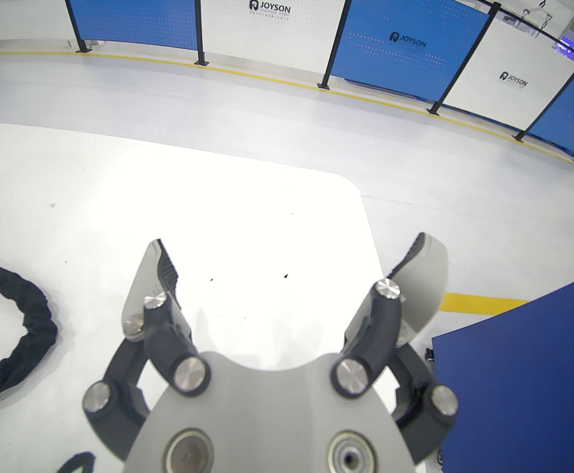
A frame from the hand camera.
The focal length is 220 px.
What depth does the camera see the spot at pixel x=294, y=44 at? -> The spot at pixel x=294, y=44 lies at roughly 7.2 ft from the camera.
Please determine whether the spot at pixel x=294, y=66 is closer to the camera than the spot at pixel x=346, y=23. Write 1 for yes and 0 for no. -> 0
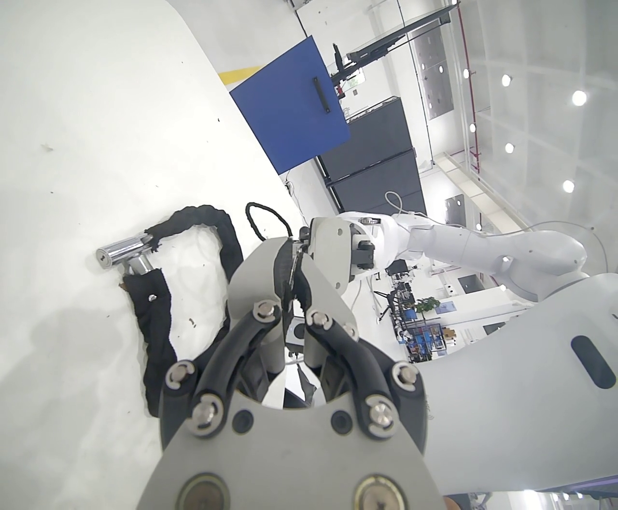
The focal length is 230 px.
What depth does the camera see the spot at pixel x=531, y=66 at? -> The spot at pixel x=531, y=66 lies at roughly 10.9 ft from the camera.
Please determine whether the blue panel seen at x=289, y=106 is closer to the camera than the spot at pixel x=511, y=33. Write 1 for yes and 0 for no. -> 1
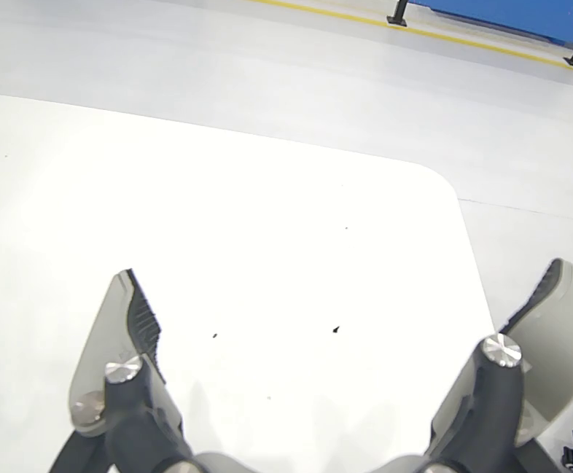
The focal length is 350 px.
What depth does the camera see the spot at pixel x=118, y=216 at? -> The spot at pixel x=118, y=216 lies at roughly 1.1 ft from the camera.
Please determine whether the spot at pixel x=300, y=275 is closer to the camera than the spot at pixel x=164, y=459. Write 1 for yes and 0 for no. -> 0
